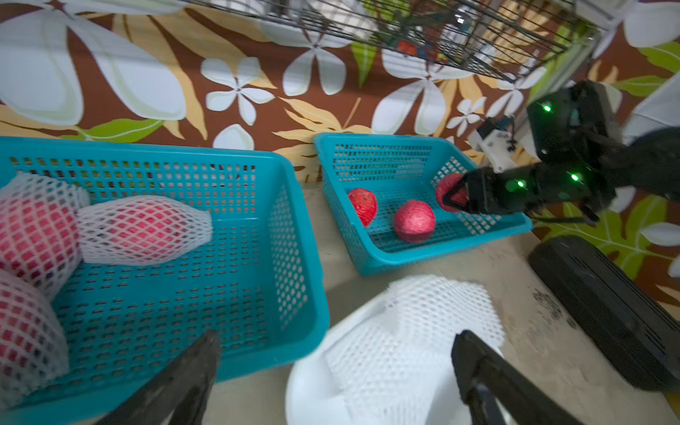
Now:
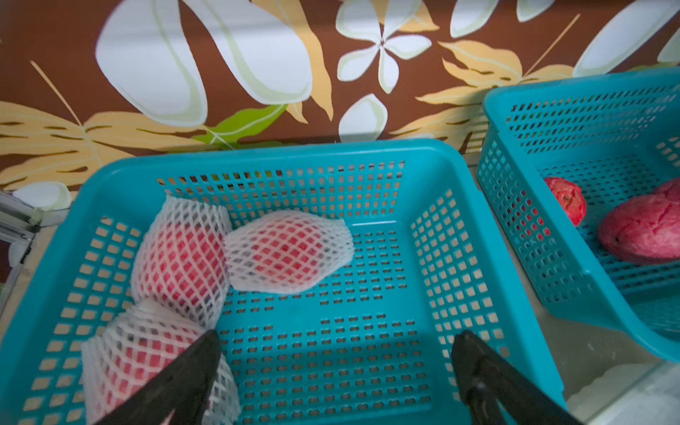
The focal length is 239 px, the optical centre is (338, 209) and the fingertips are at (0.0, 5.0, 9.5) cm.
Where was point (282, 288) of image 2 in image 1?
[137, 258]
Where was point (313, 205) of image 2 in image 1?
[181, 198]
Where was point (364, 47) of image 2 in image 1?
[225, 90]
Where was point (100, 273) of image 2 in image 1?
out of view
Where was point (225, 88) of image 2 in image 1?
[103, 99]
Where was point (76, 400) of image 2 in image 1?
out of view
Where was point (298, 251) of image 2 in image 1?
[155, 229]
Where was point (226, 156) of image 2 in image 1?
[92, 144]
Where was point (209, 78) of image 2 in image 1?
[88, 88]
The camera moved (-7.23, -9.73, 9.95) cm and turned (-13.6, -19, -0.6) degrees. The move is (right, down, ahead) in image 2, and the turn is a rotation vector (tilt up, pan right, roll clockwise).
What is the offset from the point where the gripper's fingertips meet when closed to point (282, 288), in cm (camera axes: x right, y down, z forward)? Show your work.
In image 1: (137, 258)
Lens distortion: small
Corrected for the turn = (137, 258) rotated by (13.6, 19, 0.6) degrees = (248, 195)
Disparity in y = 195 - 288 = -93 px
Pixels from centre = 195 - 209 = -14 px
Depth = (focal length × move down - pixels from centre × move ahead) / disparity = (239 × (-9.73) - (-14) × 9.95) / (-93) = (-2325.47 - (-139.3)) / (-93) = -2186.17 / (-93) = 23.5 cm
Right of the camera ≈ -5.5 cm
Down from the camera ≈ 7.2 cm
Offset = (right, down, depth) - fingertips = (-5.5, 7.2, 23.5) - (0.0, 5.0, 9.5) = (-5.5, 2.2, 14.0) cm
Would closing now pinch that exact spot? no
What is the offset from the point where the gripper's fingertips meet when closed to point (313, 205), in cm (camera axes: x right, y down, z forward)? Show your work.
In image 1: (181, 198)
Lens distortion: small
Corrected for the turn = (181, 198) rotated by (13.6, 19, 0.6) degrees = (274, 144)
Disparity in y = 144 - 205 = -61 px
Pixels from centre = 144 - 209 = -65 px
Depth = (focal length × move down - pixels from centre × move ahead) / disparity = (239 × (-9.73) - (-65) × 9.95) / (-61) = (-2325.47 - (-646.75)) / (-61) = -1678.72 / (-61) = 27.5 cm
Right of the camera = (x - centre x) × depth / focal length = (313 - 338) × 27.5 / 239 = -2.9 cm
Down from the camera = (y - centre y) × depth / focal length = (205 - 209) × 27.5 / 239 = -0.5 cm
Offset = (right, down, depth) - fingertips = (-2.9, -0.5, 27.5) - (0.0, 5.0, 9.5) = (-2.9, -5.5, 18.0) cm
Would closing now pinch that exact spot? no
